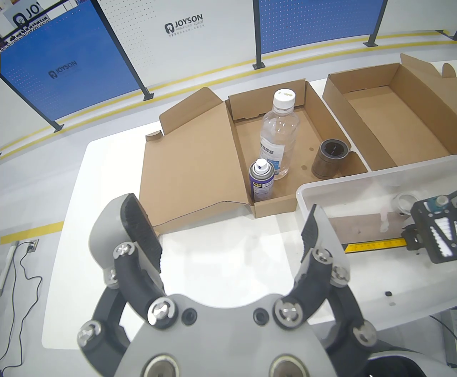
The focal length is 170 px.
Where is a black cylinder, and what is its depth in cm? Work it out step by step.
Pixel: (334, 151)
Opposite edges: (317, 177), (339, 140)
Size in pixels = √((339 - 317)² + (177 - 140)²) = 43 px
True size ≈ 8.3 cm
Distance from the camera = focal length × true size / size in pixels = 170 × 8.3 / 43 = 32.8 cm
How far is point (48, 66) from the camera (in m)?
1.783
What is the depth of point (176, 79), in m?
2.196
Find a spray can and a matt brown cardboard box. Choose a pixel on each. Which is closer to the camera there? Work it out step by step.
Spray can: pixel (261, 170), depth ≈ 28.2 cm
Matt brown cardboard box: pixel (194, 177), depth ≈ 38.3 cm
Compare the depths: 28.2 < 38.3
Answer: spray can
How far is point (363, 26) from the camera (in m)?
1.812
